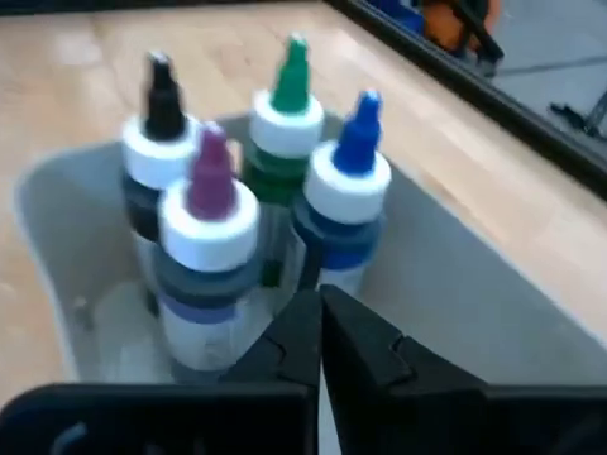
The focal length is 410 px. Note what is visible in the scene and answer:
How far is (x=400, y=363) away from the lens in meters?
0.065

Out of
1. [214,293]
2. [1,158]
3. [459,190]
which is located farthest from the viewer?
[459,190]

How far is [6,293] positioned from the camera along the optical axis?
0.188 metres

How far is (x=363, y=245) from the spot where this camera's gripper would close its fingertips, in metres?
0.037

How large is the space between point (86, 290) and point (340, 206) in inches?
4.91

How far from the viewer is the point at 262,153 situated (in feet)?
0.514

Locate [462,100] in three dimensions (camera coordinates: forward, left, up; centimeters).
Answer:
(40.3, -15.2, 12.2)

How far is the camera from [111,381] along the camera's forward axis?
0.165m

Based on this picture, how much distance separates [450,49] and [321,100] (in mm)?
2562

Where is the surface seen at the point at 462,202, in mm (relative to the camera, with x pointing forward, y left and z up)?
(292, -110, 17)

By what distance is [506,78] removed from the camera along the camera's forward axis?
2.546 metres

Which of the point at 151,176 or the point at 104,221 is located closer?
the point at 151,176

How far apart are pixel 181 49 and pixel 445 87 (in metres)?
0.262

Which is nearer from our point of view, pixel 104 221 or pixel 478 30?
pixel 104 221

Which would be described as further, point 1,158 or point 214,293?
point 1,158

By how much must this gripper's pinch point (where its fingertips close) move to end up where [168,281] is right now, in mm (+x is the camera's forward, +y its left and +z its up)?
(9, 44, 3)

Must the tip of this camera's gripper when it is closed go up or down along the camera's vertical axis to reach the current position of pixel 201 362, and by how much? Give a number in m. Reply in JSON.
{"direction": "down", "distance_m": 0.032}

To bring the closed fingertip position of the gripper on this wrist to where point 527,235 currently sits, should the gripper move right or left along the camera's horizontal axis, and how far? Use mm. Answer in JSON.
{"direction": "right", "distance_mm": 144}

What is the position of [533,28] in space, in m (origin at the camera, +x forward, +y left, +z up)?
(3.227, -1.751, 1.526)

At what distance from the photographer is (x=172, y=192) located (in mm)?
112

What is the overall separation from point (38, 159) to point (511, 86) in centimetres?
274.2

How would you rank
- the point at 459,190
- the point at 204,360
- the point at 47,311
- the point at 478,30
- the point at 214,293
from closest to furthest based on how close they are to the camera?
the point at 214,293 < the point at 204,360 < the point at 47,311 < the point at 459,190 < the point at 478,30

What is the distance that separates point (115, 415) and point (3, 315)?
0.192 meters

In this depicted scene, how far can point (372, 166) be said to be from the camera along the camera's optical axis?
0.129m

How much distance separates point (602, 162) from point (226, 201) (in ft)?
1.133

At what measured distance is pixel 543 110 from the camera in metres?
2.314

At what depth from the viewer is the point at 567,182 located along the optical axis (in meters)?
0.330
